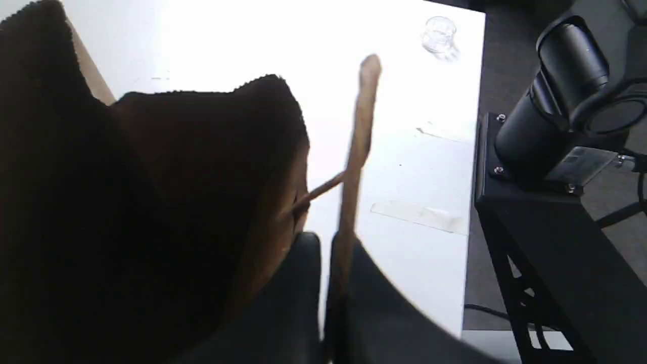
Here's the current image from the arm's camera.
depth check: the surface at (290, 295) beyond the surface at (618, 283)? Answer yes or no. no
From the camera's point of view, which is nearer: the surface at (295, 266) or the surface at (569, 26)? Tell me briefly. That's the surface at (295, 266).
What distance is there between the surface at (546, 19) and the surface at (290, 295)? Tell me briefly. It comes to 221.7 centimeters.
Which object lies further away from the lens, the surface at (574, 123) or the surface at (546, 19)? Tell me briefly. The surface at (546, 19), by depth.
Would you say the surface at (546, 221) lies more than 34 centimeters from where the camera is? Answer yes or no. yes
The surface at (574, 123) to the surface at (546, 221), how far? Tell me briefly. ~12.7 centimeters
Estimate the distance that separates the surface at (295, 266) and the surface at (618, 283). Tell me briefly. About 45.9 centimeters.
